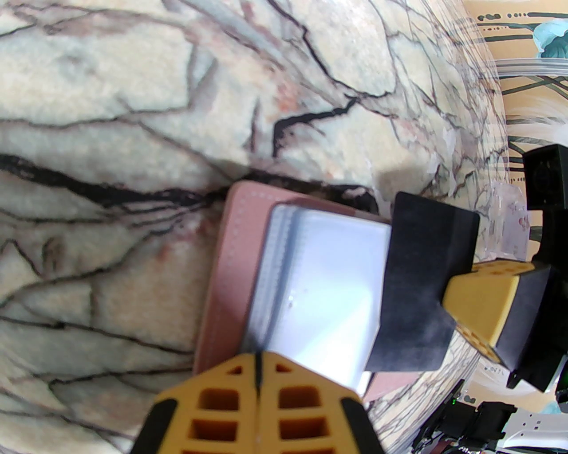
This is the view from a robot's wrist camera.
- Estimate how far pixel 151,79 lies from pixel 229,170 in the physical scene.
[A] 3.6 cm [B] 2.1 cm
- [A]
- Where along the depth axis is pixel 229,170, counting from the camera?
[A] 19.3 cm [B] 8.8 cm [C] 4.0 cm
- [B]
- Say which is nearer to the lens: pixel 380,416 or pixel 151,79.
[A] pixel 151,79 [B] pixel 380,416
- [A]
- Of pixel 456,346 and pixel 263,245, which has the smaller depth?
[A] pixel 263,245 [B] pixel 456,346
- [A]
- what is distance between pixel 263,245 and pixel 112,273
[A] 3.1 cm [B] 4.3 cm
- [B]
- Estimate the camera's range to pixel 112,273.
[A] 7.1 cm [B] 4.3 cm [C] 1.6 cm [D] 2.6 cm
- [A]
